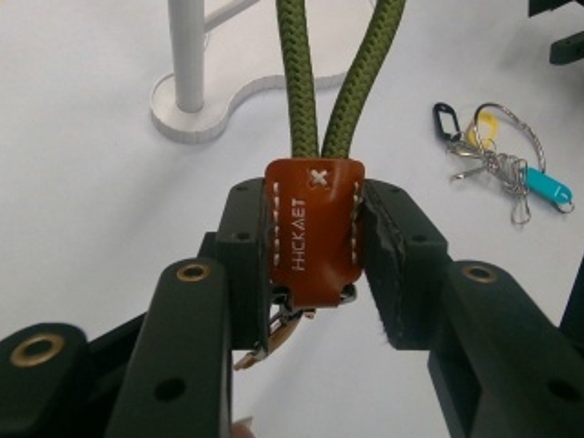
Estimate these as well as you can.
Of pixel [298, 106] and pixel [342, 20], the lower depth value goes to pixel [298, 106].
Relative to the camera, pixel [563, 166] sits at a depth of 373 millimeters.
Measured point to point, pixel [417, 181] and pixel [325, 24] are 164 millimeters apart.
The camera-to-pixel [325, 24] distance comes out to 356 millimeters.
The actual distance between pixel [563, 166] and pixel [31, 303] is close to 445 millimeters.
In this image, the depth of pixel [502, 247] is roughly 322 millimeters.
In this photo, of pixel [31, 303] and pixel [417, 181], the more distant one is pixel [417, 181].
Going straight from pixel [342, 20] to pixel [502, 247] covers 244 millimeters.
